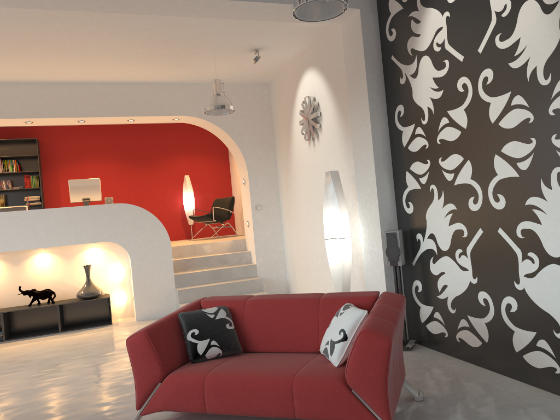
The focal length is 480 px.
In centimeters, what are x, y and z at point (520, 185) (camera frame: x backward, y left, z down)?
(-336, -167, -17)

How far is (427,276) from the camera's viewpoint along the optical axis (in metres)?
4.44

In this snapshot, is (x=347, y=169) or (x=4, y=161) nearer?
(x=347, y=169)

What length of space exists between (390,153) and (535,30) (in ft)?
6.09

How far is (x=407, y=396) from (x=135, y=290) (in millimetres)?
4745

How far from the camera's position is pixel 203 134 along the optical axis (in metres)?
10.6

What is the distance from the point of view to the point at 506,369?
364 centimetres

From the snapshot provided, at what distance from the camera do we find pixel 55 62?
603cm

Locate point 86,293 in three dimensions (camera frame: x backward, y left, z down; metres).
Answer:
(-6.93, 2.76, 1.20)

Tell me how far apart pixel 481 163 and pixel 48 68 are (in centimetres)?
537

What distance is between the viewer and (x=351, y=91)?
16.6 ft

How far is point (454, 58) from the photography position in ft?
12.7

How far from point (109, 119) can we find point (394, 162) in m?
4.49

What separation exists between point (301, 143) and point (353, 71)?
201cm

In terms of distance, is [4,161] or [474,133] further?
[4,161]

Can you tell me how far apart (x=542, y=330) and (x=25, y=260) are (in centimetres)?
661

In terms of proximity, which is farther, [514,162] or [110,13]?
[110,13]

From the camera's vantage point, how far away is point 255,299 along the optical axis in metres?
3.75

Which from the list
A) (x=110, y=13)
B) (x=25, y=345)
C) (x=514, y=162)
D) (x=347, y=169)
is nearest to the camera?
(x=514, y=162)

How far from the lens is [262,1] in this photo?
4410mm

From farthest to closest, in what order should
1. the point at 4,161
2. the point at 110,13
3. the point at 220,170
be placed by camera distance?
the point at 220,170
the point at 4,161
the point at 110,13

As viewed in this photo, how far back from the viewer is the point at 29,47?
5.47 m

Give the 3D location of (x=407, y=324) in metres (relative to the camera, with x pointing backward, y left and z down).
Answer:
(-4.80, -1.26, 1.13)
